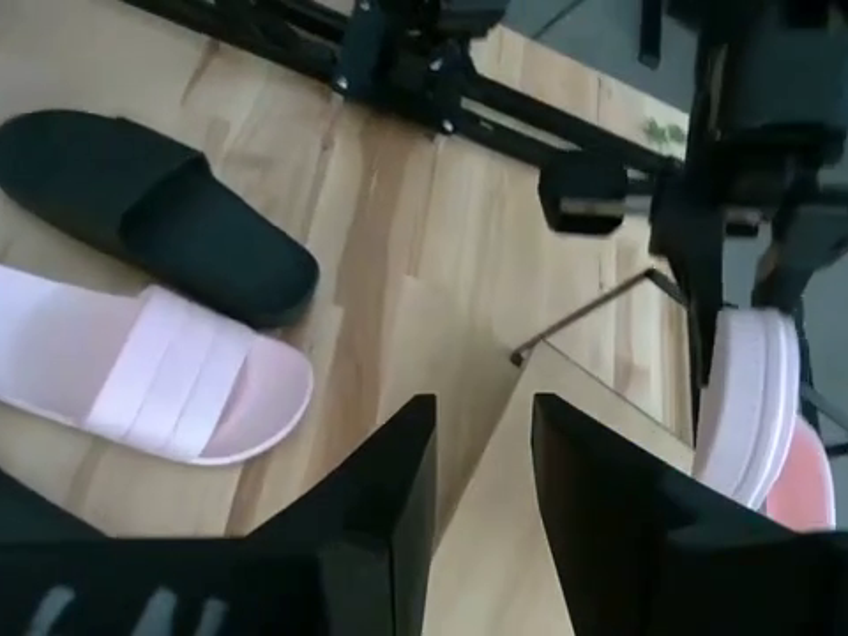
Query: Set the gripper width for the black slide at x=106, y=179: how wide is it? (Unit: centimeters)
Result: I'd put it at 9.0 cm.
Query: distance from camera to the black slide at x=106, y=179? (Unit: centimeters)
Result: Somewhere near 37.8 cm.
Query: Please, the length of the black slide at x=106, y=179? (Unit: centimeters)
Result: My estimate is 23.9 cm.
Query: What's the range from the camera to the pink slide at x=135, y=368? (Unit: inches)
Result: I'd estimate 13.4 in.
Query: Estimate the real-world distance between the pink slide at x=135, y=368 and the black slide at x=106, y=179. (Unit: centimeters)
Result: I'd say 13.4 cm.
